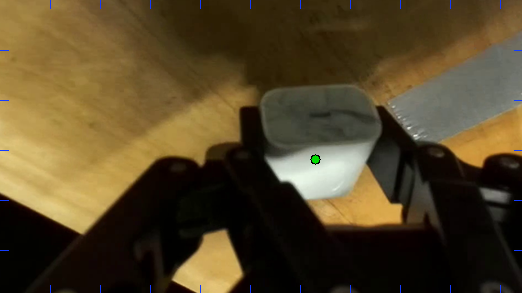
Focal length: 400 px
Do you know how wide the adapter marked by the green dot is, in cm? My estimate is 4.0 cm.
